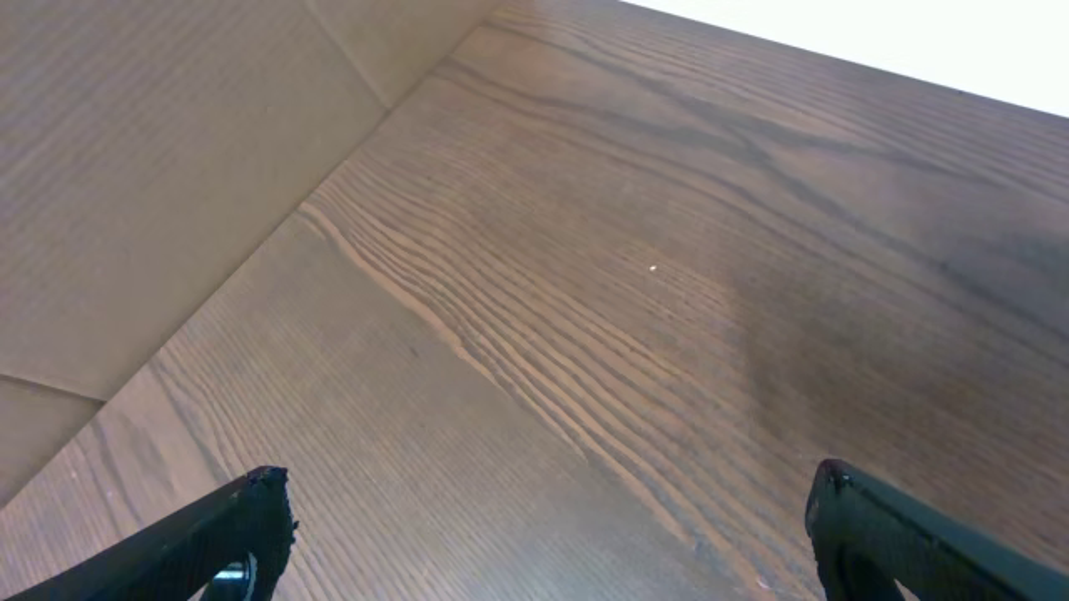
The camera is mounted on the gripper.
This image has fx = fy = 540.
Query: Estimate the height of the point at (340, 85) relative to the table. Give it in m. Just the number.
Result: 0.050
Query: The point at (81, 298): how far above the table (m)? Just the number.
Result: 0.076
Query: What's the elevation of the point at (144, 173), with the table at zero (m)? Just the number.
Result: 0.111
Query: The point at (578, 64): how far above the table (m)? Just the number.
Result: 0.000
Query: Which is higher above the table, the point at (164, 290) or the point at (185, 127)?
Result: point at (185, 127)
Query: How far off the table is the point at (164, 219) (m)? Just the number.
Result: 0.075
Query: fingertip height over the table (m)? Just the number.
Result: 0.239
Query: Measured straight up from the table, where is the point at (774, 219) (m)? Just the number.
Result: 0.000
